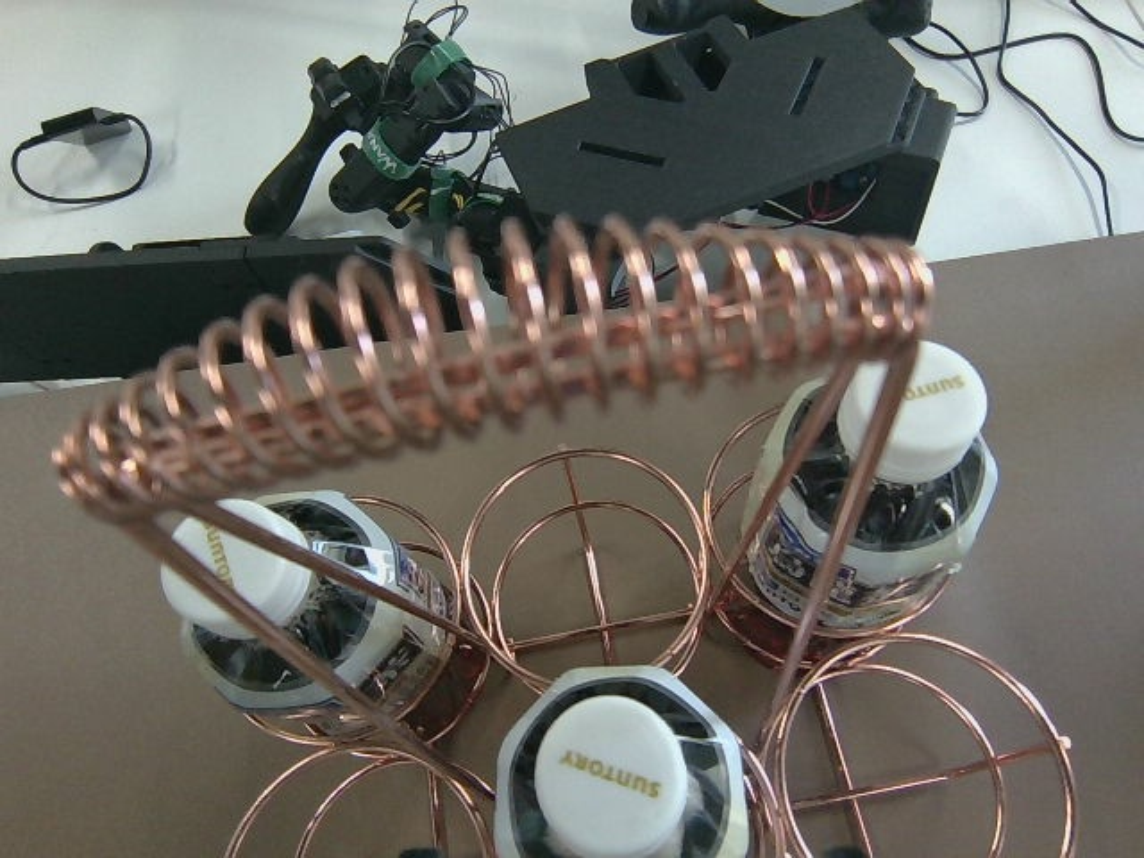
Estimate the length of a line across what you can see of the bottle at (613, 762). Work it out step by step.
True size ≈ 5.8 cm
Edges: (499, 762), (740, 762)
Size in pixels = 740 − 499 = 241 px
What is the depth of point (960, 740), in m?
0.356
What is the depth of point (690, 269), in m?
0.087
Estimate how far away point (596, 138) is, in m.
0.495
